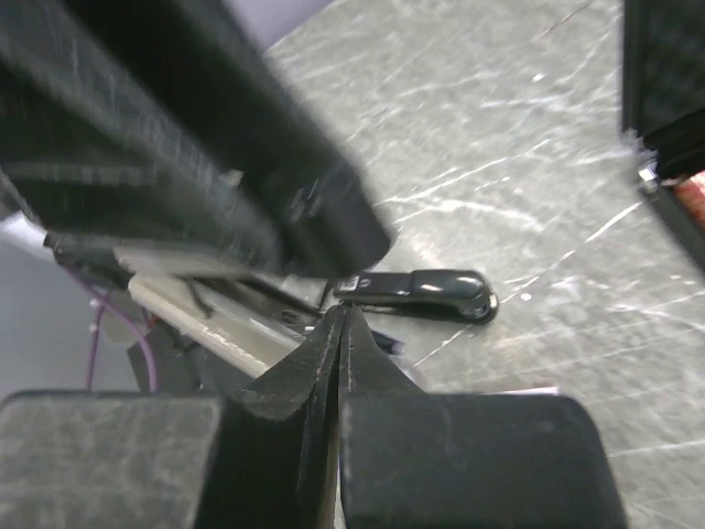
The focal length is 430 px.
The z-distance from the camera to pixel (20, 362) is 0.54m.
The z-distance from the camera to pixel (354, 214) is 0.11m.
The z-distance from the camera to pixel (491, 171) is 0.45m.
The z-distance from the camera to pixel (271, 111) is 0.11m.
